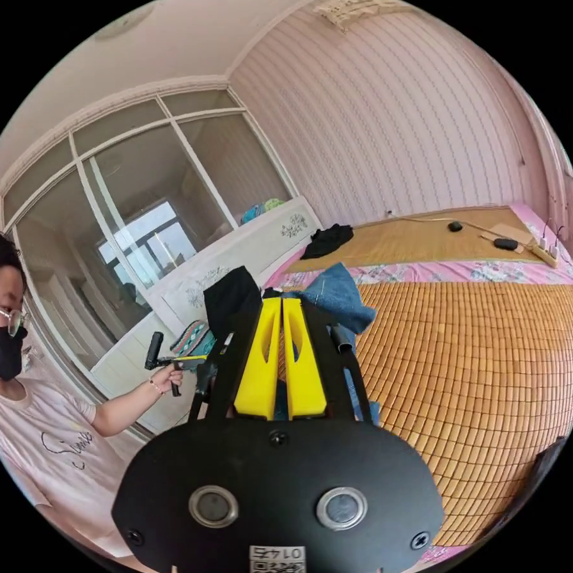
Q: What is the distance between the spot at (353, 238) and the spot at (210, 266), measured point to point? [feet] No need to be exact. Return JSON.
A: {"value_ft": 4}
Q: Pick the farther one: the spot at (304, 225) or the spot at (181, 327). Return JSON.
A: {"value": "spot at (304, 225)"}
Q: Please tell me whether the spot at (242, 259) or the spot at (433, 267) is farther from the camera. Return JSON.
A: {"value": "spot at (242, 259)"}
